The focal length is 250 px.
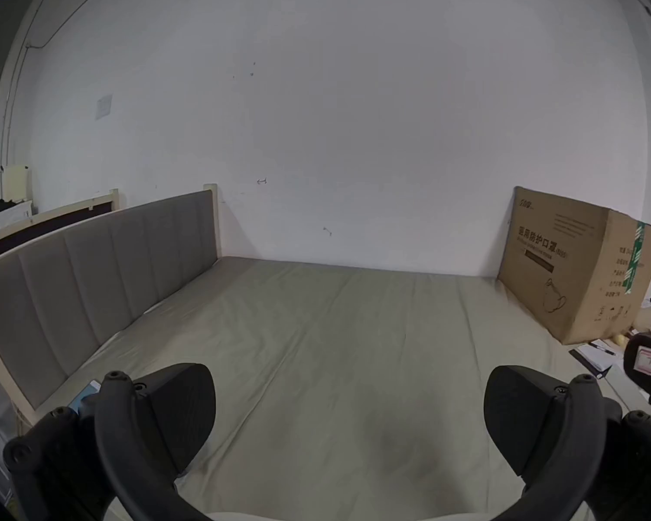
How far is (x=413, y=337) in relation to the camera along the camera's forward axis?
68.1 cm

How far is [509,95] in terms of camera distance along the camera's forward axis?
30.15 inches

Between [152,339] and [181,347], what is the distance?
0.381 ft

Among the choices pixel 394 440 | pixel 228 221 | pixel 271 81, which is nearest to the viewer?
pixel 394 440

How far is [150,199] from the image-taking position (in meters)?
1.257

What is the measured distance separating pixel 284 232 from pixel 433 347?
85.5 cm

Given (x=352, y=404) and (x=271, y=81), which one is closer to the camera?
(x=352, y=404)

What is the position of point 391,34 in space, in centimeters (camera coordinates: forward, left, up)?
(77.6, -27.1, 102.9)

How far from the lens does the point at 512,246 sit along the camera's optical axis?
97.6 cm

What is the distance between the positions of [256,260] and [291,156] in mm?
538

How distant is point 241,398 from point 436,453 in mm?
410

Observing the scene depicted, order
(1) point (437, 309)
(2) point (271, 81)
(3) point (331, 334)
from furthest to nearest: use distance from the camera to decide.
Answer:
(2) point (271, 81), (1) point (437, 309), (3) point (331, 334)

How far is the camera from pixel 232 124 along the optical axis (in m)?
1.046

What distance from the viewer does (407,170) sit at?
1006mm

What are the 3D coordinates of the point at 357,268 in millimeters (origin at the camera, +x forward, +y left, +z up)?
(1166, -153, -40)

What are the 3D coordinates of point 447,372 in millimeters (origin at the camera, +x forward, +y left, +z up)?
(535, -302, -291)

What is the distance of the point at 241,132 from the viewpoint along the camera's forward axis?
1055 millimetres

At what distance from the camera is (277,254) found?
4.096 ft

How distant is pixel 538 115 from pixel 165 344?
1.796m

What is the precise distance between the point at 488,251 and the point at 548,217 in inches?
15.39

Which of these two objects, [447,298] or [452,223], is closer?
[447,298]

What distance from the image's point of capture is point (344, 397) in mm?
488

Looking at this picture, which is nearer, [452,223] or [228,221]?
[452,223]
